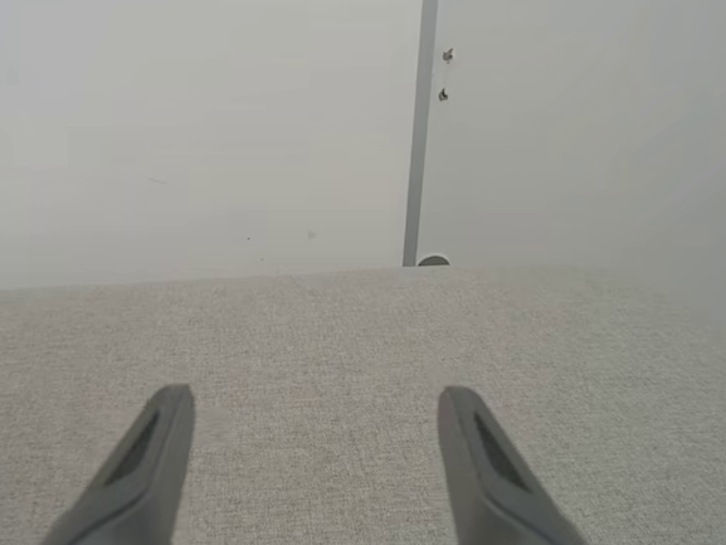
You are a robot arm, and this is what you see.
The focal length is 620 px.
How far is point (183, 253) from where the picture was taken? -> 61.7 centimetres.
Is the separation between point (536, 370) and the camera under 60 centimetres? Write 1 for yes and 0 for no. -> 1
Quick one: depth of point (549, 392)? -> 32.3 centimetres.
